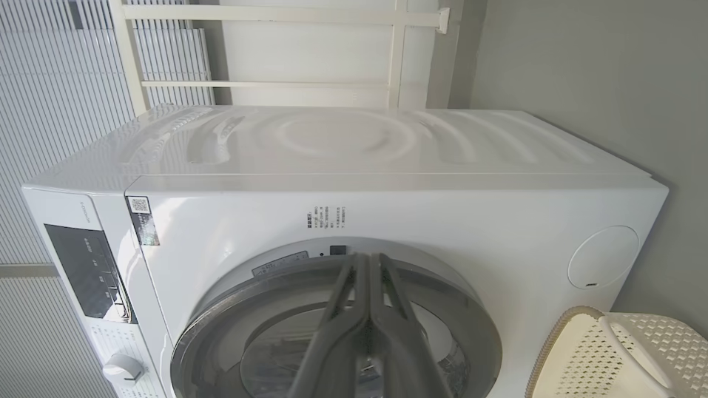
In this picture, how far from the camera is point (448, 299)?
Approximately 42.7 cm.
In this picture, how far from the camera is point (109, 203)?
Approximately 41.8 cm.
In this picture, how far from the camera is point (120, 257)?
Approximately 44.0 cm.
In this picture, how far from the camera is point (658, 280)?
Approximately 49.7 cm.
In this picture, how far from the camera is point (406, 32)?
Approximately 130.7 cm.
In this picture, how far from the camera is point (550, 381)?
Approximately 53.0 cm.
